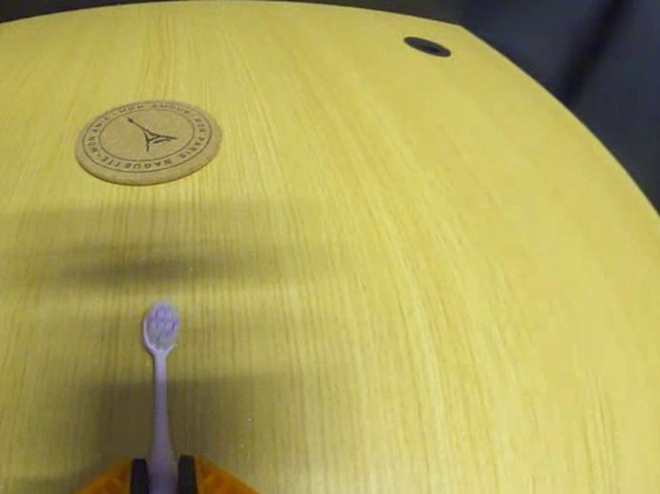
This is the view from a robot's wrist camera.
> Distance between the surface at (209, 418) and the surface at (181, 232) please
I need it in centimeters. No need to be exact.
Approx. 11 centimeters
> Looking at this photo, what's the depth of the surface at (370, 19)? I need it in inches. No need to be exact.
Approx. 20 inches
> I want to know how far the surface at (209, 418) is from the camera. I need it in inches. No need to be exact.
Approx. 6 inches
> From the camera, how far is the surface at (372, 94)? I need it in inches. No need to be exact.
Approx. 14 inches
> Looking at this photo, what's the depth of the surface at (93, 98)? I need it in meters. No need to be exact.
Approx. 0.28 meters
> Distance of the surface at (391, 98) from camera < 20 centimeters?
No
